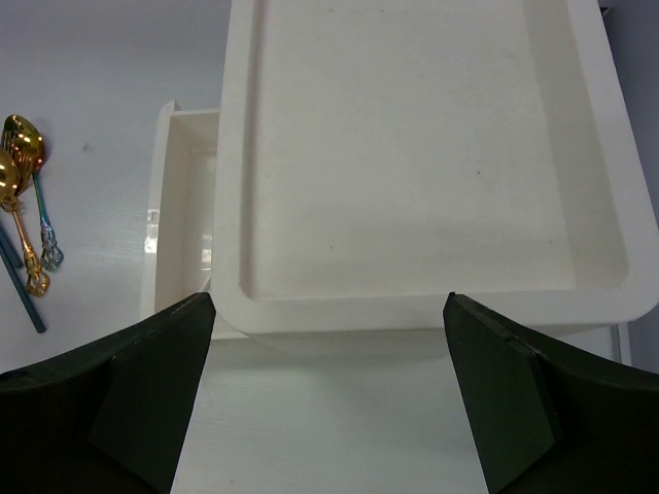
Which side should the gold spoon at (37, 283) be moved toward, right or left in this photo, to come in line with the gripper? right
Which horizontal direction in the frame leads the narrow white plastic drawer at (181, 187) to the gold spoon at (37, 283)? left
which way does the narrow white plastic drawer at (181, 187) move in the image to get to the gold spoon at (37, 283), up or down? down
